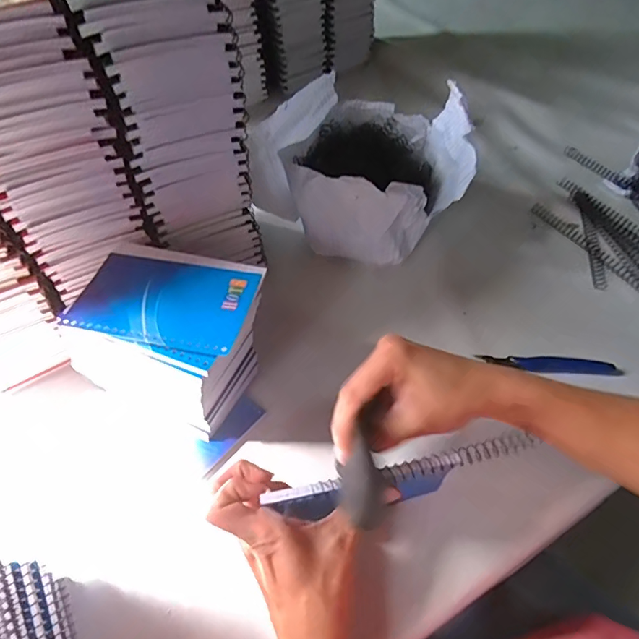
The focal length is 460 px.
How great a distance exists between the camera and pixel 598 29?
108.0cm

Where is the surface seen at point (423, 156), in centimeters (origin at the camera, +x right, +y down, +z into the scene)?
(13.2, -20.6, 57.6)

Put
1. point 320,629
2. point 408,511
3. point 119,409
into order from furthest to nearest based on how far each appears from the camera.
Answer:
point 119,409, point 408,511, point 320,629

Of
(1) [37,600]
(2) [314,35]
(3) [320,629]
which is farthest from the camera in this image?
(2) [314,35]

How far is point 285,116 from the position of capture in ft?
1.639

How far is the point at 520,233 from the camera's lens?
0.540 m

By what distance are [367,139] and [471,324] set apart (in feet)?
0.842

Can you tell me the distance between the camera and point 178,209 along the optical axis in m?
0.400

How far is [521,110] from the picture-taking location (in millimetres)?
684

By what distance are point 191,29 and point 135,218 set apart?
150 mm

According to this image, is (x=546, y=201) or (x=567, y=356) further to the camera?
(x=546, y=201)

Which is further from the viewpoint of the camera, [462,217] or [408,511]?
[462,217]

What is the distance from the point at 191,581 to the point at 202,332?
182 millimetres

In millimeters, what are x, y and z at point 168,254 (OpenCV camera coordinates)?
(-125, -54, 376)

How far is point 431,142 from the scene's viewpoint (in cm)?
55.8

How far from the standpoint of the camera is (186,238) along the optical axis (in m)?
0.426

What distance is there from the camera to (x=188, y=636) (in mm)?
314

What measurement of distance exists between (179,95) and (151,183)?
72 mm

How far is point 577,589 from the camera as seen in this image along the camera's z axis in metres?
0.423

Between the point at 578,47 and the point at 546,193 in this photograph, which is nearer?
the point at 546,193

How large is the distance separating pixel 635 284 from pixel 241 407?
430 millimetres

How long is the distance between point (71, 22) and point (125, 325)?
0.626 ft

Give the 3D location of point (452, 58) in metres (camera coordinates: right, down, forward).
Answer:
(0.230, -0.452, 0.791)
